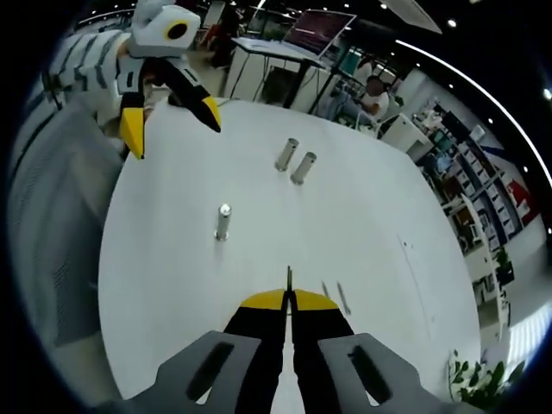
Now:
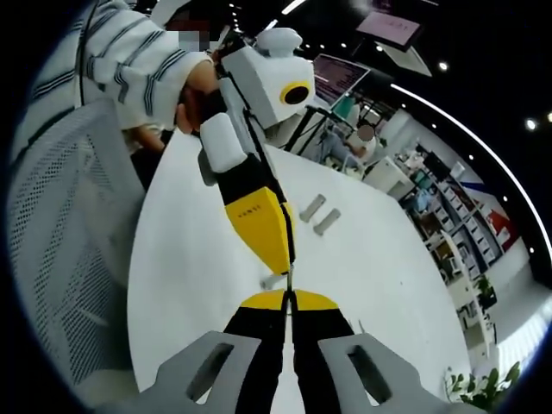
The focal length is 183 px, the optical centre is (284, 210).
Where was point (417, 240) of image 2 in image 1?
[432, 199]
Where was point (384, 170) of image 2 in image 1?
[401, 129]
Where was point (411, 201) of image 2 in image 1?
[430, 161]
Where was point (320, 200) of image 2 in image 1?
[291, 144]
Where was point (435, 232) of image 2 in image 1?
[456, 196]
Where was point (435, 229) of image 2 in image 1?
[456, 193]
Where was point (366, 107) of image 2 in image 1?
[379, 66]
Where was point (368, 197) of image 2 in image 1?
[373, 149]
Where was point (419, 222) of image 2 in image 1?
[440, 185]
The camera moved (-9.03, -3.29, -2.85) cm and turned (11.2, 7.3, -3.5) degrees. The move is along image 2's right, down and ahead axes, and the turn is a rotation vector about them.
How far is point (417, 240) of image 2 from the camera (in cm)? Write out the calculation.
Same point in image 1: (432, 199)
Lens distortion: too large to triangulate
Estimated depth ≈ 76.8 cm
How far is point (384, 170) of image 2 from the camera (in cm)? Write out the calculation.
Same point in image 1: (401, 129)
Lens distortion: too large to triangulate
Estimated depth ≈ 301.0 cm
